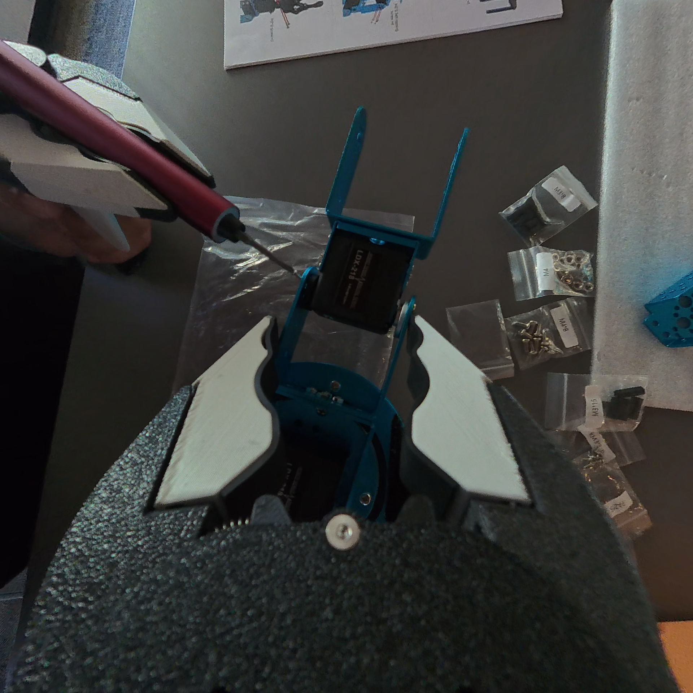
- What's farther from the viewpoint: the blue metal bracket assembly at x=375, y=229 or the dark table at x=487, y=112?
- The dark table, it's more distant.
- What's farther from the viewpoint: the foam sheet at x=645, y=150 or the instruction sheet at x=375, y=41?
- The instruction sheet, it's more distant.
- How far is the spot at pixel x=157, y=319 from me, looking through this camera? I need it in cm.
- 25.6 centimeters, roughly.
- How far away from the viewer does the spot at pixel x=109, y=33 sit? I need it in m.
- It's about 1.205 meters away.
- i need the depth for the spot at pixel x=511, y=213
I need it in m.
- The depth is 0.227 meters.
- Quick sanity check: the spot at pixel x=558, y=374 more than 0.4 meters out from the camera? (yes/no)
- no
